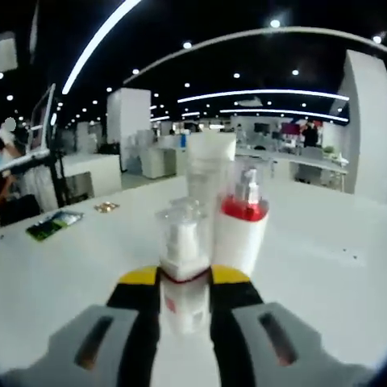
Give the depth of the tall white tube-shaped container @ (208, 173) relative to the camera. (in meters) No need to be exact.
Somewhere near 0.16 meters.
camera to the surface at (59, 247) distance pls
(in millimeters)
237 millimeters.
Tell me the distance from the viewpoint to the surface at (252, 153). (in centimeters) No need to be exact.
236 centimeters.
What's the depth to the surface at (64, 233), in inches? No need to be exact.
That's 11 inches.
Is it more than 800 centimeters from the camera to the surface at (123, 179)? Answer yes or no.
no
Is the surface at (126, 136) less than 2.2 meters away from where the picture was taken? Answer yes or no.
no
